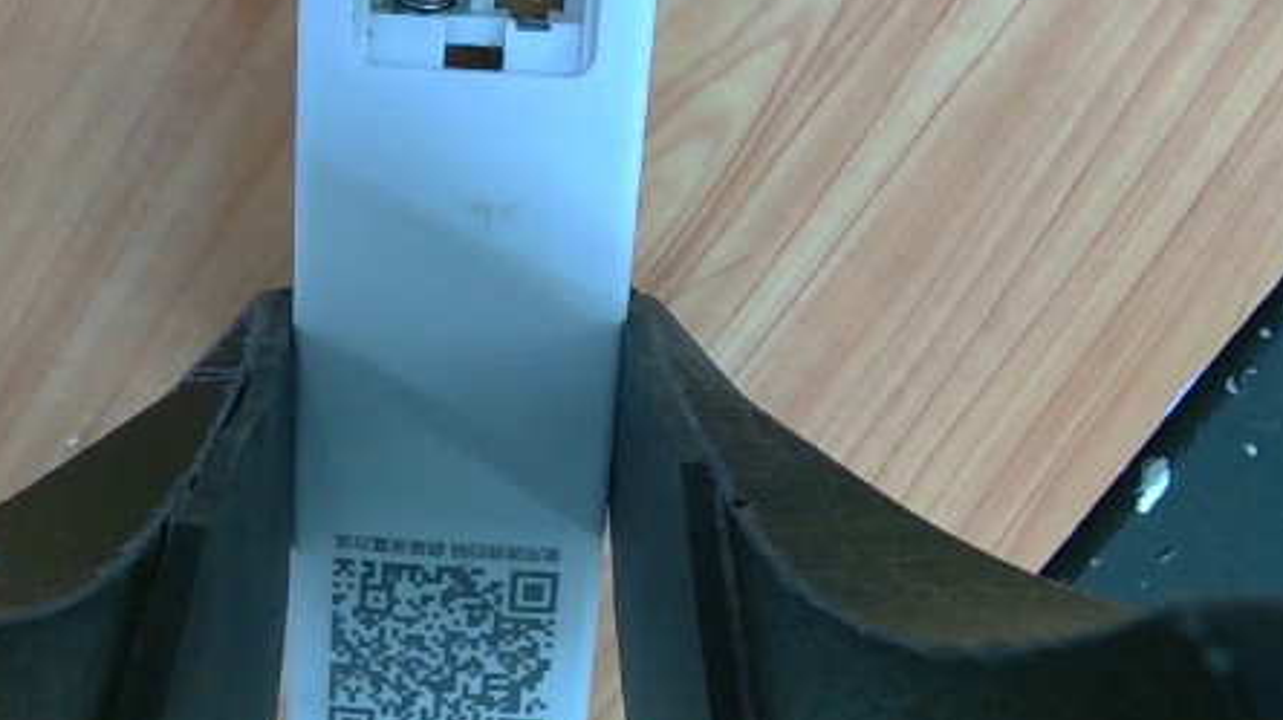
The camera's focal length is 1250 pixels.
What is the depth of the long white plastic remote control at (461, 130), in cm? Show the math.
Physical size ≈ 3.4 cm
Endpoints: (295, 126), (641, 136)
Apparent size = √((641 - 295)² + (136 - 126)²) = 346 px
Distance from the camera = focal length · physical size / apparent size = 1250 · 3.4 / 346 = 12.3 cm
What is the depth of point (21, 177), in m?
0.15
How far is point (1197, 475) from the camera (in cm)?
16.2
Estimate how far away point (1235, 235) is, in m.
0.15
